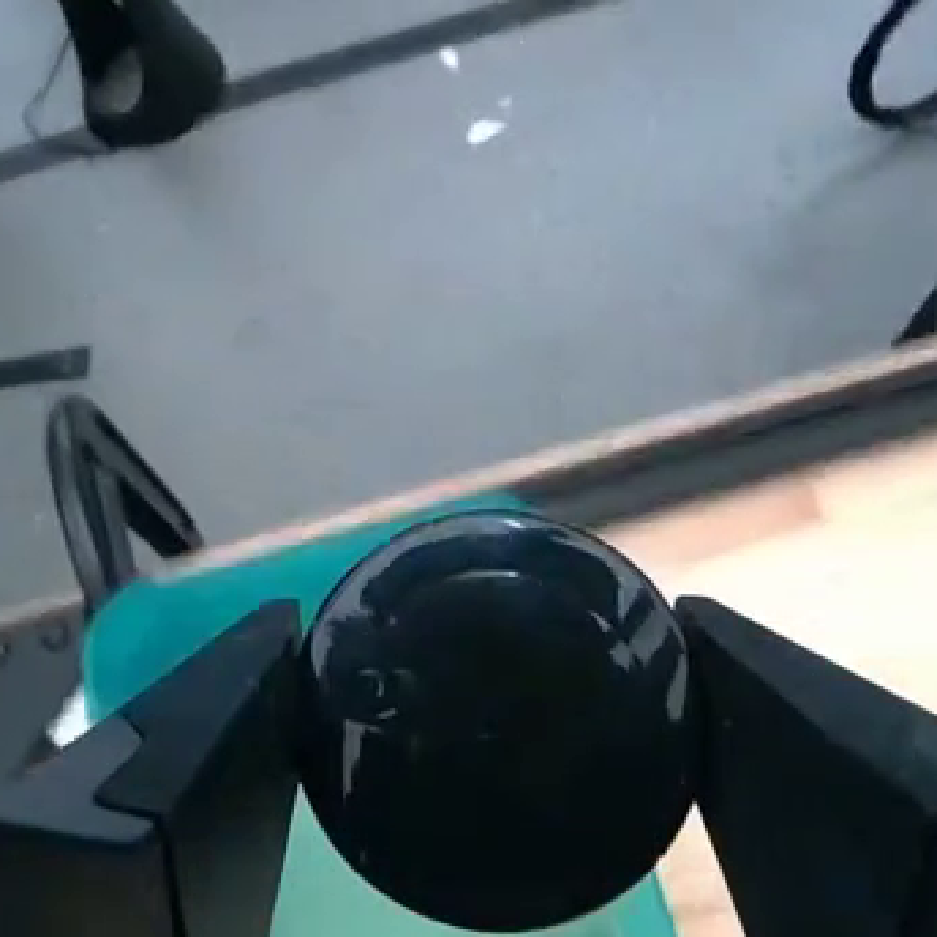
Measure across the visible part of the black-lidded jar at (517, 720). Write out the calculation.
Real size ≈ 3.8 cm
Edge pixels: (317, 720), (690, 720)
Apparent size = 690 - 317 = 373 px
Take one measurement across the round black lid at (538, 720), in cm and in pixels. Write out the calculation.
Real size ≈ 3.8 cm
Edge pixels: (314, 720), (687, 720)
Apparent size = 687 - 314 = 373 px
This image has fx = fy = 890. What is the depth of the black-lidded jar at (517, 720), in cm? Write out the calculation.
Distance = focal length · real size / apparent size = 890 · 3.8 / 373 = 9.1 cm
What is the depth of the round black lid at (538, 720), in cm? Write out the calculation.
Distance = focal length · real size / apparent size = 890 · 3.8 / 373 = 9.1 cm
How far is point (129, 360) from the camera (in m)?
1.338
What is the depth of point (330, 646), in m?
0.093
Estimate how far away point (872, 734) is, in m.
0.070
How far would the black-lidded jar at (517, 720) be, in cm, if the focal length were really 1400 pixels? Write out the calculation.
Distance = focal length · real size / apparent size = 1400 · 3.8 / 373 = 14.3 cm
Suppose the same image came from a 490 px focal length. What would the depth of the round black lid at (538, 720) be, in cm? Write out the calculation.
Distance = focal length · real size / apparent size = 490 · 3.8 / 373 = 5.0 cm
